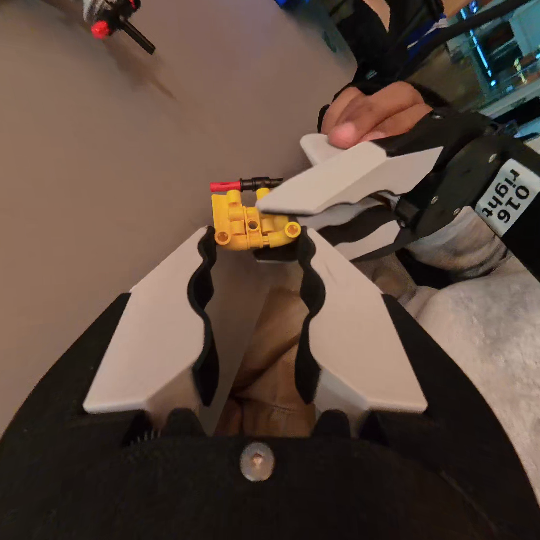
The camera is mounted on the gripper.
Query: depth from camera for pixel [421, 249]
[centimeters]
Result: approx. 35.3cm
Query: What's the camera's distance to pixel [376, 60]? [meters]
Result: approx. 1.761m
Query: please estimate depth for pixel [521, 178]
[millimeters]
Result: approx. 175mm
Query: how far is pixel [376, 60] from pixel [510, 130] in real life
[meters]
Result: approx. 4.270m
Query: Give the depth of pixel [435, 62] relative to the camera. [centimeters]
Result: approx. 369.0cm
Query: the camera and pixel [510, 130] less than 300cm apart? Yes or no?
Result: no
